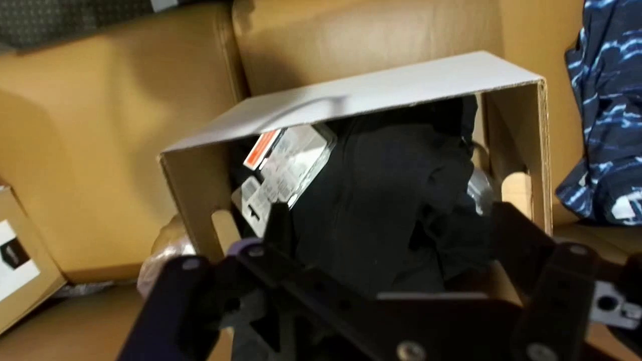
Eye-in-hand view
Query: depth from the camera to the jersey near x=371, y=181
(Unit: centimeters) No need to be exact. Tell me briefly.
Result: 42 cm.
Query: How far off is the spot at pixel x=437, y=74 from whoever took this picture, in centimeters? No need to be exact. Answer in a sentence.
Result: I'd say 44 cm.
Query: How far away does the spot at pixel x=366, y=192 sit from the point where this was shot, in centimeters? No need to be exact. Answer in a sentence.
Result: The spot at pixel x=366, y=192 sits about 43 cm away.
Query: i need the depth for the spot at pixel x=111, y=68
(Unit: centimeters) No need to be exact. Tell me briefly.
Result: Somewhere near 65 cm.
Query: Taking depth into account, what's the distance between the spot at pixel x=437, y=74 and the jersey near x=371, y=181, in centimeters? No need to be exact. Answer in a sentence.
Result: It comes to 15 cm.
